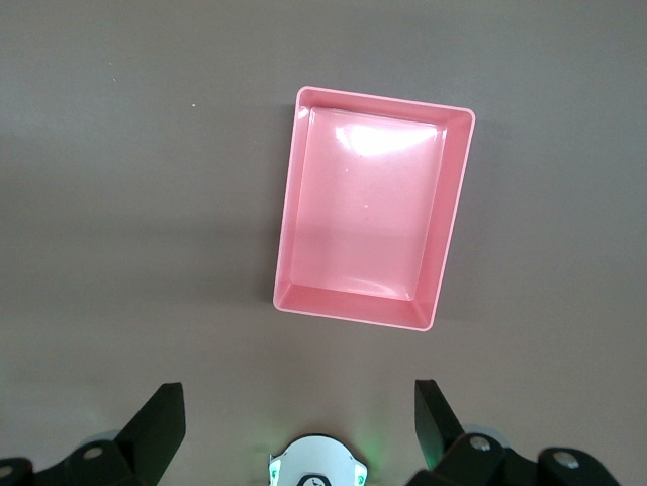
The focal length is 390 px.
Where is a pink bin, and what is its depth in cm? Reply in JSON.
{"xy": [376, 171], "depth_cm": 63.6}
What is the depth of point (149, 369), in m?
0.739
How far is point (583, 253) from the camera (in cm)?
64.5
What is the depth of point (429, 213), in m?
0.646
